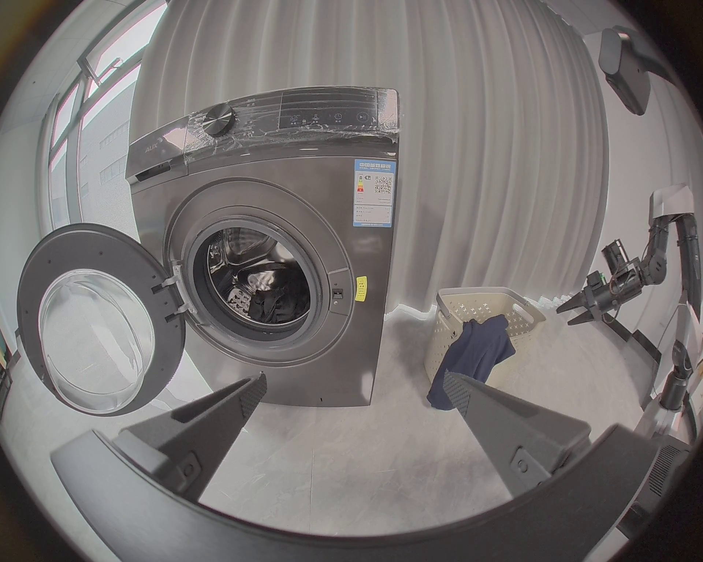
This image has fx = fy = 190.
> Compute the depth of the drum in camera coordinates. Measure in cm. Reply in plain English.
I'd estimate 70.5 cm.
